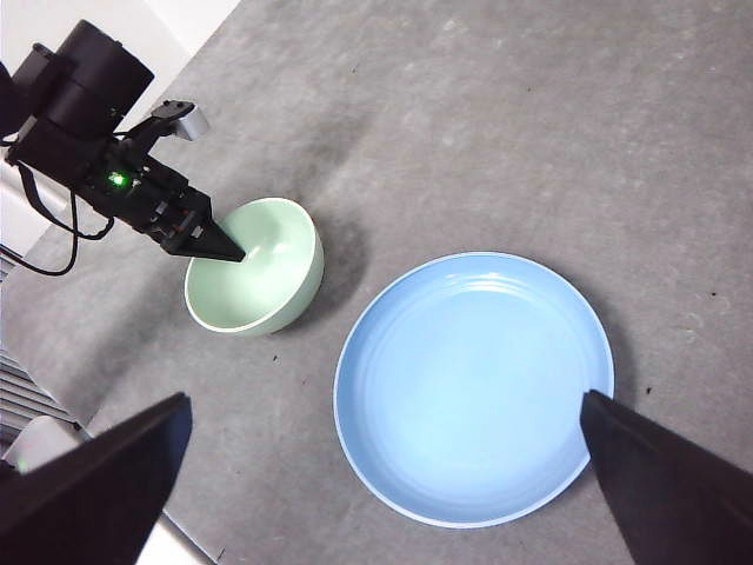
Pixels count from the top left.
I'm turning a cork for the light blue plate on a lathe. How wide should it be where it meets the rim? approximately 18.6 cm
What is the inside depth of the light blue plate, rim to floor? approximately 2.2 cm
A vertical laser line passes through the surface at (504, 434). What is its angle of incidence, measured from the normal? approximately 1 degree
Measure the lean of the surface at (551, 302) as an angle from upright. approximately 36 degrees
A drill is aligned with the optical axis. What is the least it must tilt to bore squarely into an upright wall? approximately 52 degrees
